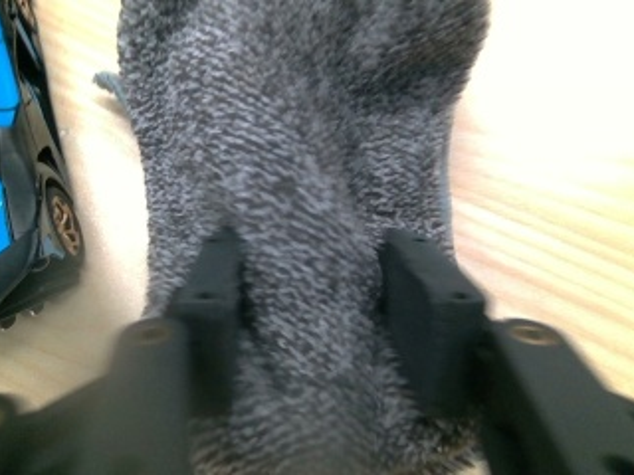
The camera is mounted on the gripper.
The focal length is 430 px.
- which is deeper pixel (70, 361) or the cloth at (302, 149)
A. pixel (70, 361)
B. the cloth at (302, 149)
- A.
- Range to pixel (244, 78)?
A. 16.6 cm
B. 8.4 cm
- B.
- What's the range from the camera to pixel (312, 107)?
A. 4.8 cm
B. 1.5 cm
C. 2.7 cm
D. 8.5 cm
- D.
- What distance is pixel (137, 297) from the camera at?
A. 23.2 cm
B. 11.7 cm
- B.
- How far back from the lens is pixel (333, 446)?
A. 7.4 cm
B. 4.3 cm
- A.
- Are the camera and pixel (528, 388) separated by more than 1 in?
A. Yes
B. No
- A.
